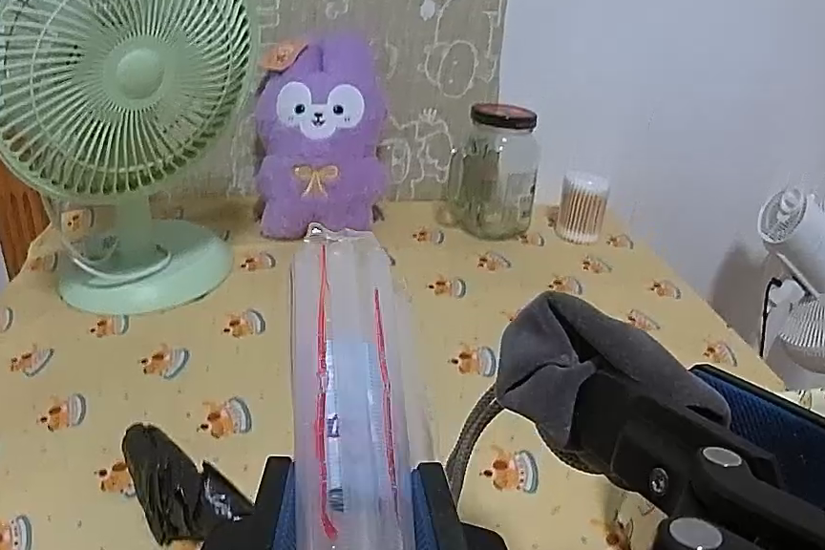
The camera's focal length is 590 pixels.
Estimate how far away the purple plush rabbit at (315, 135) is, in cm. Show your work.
Actual size ≈ 12.8 cm
Opposite edges: (260, 136), (381, 134)
Apparent size = √((381 − 260)² + (136 − 134)²) = 121 px
Depth = focal length × actual size ÷ apparent size = 590 × 12.8 ÷ 121 = 62.4 cm
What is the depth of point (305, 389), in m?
0.13
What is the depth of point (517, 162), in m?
0.59
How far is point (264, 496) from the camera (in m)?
0.10
